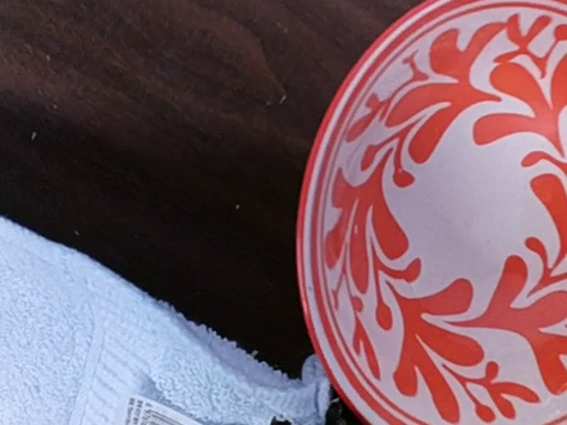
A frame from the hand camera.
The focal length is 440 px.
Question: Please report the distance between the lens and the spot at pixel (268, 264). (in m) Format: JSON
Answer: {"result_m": 0.139}

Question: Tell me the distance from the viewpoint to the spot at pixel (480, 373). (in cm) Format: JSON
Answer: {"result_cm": 10.5}

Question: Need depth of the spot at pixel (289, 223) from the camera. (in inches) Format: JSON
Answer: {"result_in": 5.4}

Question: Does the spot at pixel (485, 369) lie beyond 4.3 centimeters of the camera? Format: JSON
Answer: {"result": true}

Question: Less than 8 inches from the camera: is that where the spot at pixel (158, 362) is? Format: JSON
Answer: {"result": true}

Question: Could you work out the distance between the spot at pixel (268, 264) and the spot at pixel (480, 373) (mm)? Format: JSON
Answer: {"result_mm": 73}

